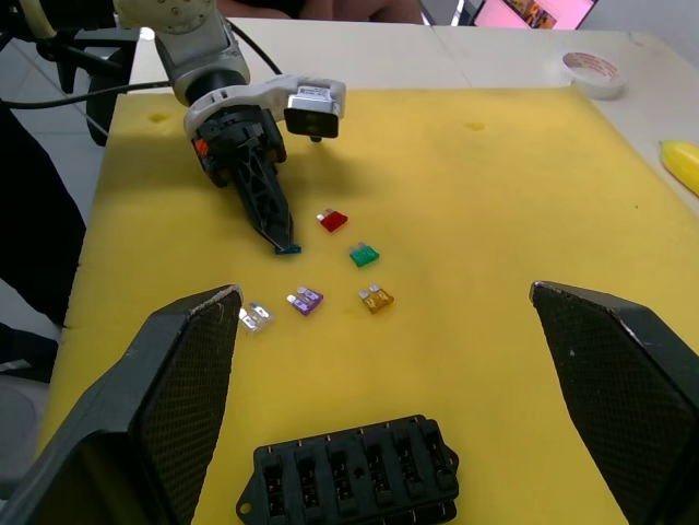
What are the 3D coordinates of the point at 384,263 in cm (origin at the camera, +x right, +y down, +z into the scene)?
(2.5, 0.4, 32.7)

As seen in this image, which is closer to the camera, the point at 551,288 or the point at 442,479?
the point at 551,288

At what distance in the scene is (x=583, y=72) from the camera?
64.2 cm

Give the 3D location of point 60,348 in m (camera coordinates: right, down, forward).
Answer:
(-0.178, 0.055, 0.260)

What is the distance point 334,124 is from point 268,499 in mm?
261

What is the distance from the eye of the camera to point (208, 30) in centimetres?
31.8

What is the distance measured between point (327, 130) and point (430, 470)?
0.836ft

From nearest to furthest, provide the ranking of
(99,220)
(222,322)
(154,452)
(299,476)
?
(154,452), (222,322), (299,476), (99,220)

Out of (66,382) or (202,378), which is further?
(66,382)

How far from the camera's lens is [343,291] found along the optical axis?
0.997ft

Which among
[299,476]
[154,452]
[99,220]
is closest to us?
[154,452]

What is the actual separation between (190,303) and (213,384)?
1.6 centimetres

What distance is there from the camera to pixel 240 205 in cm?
34.2

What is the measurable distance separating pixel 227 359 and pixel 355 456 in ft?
0.488

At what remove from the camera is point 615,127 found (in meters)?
0.561

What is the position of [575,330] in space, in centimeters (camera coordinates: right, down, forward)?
(4.5, 1.5, 8.7)

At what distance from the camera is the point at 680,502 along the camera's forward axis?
6.1 centimetres

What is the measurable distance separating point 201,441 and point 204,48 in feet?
1.068

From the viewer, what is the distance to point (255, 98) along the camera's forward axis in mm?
321

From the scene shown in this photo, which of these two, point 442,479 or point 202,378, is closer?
point 202,378

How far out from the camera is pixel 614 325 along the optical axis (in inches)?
2.89

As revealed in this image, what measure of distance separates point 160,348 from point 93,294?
0.838ft

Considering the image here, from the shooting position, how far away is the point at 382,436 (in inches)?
8.91
